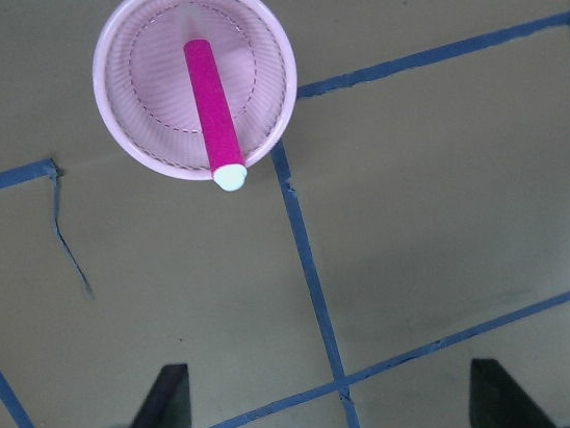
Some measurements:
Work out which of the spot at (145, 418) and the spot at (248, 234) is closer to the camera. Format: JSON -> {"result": "spot at (145, 418)"}
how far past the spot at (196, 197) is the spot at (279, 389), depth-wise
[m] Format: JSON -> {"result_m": 0.071}
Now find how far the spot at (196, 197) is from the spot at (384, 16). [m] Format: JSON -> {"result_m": 0.177}
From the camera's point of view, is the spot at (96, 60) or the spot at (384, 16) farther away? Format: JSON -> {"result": "spot at (384, 16)"}
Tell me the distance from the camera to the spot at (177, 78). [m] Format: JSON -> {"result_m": 0.301}
